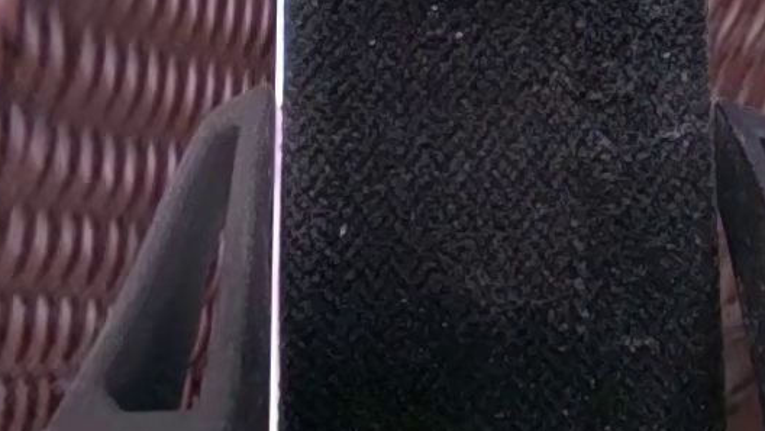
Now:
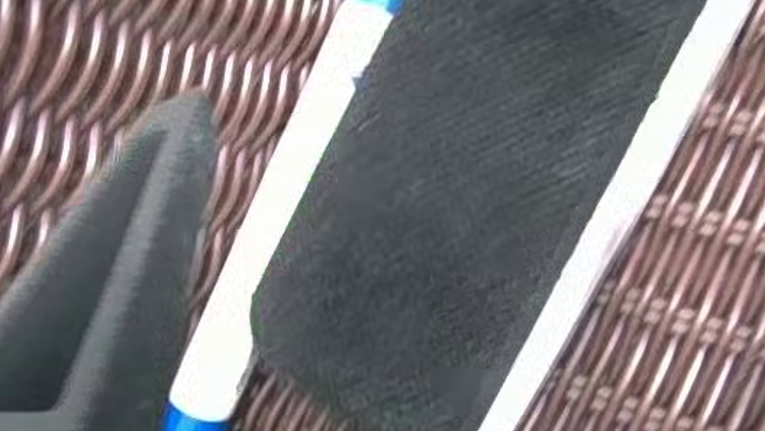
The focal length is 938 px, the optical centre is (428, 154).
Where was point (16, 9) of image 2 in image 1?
[39, 34]
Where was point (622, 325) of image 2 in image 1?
hidden
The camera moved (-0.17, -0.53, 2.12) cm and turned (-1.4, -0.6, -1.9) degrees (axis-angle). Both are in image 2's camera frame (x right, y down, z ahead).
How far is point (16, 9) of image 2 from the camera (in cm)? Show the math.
In image 1: (39, 34)
Lens distortion: small
Corrected for the turn = (39, 34) rotated by (1.4, 0.6, 1.9) degrees = (54, -1)
Shift in x = 54 − 16 = 38 px
Pixels from centre = 54 − 428 = -374 px
Depth = (focal length × move right − pixels from centre × move ahead) / shift = (938 × (-0.17) − (-374) × 2.12) / 38 = (-159.46 − (-792.88)) / 38 = 633.42 / 38 = 16.7 cm
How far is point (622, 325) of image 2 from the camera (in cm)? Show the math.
In image 1: hidden, so can't triangulate
Depth by eye ≈ 19.9 cm
